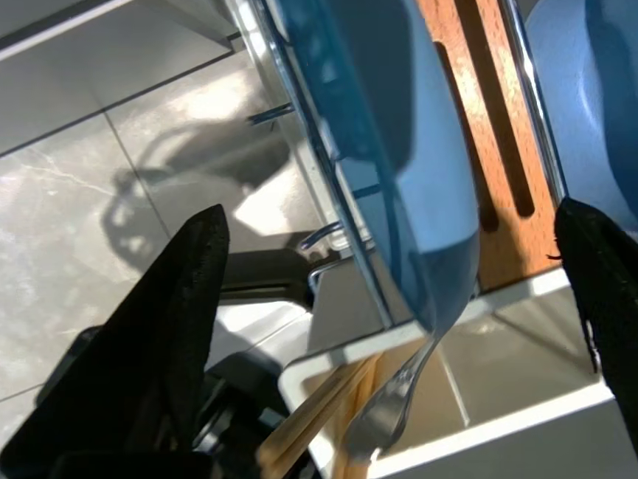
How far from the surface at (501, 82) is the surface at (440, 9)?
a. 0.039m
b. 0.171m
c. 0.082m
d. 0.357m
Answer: a.
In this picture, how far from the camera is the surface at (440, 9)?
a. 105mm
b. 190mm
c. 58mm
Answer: b.
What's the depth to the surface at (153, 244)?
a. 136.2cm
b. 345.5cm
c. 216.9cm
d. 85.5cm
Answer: d.
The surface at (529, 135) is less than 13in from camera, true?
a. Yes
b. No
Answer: a.
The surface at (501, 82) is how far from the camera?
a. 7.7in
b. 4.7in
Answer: a.
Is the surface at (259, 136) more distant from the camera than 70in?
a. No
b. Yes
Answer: a.
